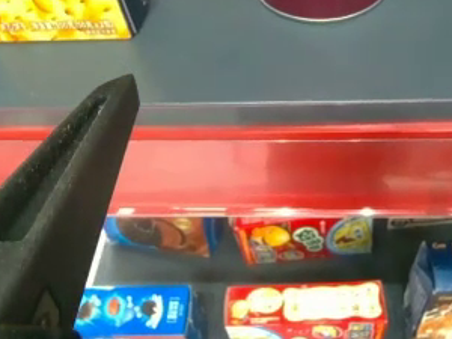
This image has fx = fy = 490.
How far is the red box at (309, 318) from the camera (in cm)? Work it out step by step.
Physical size ≈ 15.0 cm
Edge pixels: (225, 322), (386, 316)
Size in the image = √((386 - 225)² + (322 - 316)²) = 161 px
Distance = focal length · physical size / size in the image = 490 · 15.0 / 161 = 45.7 cm
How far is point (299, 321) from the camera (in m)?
0.454
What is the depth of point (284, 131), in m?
0.206
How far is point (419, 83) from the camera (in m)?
0.206
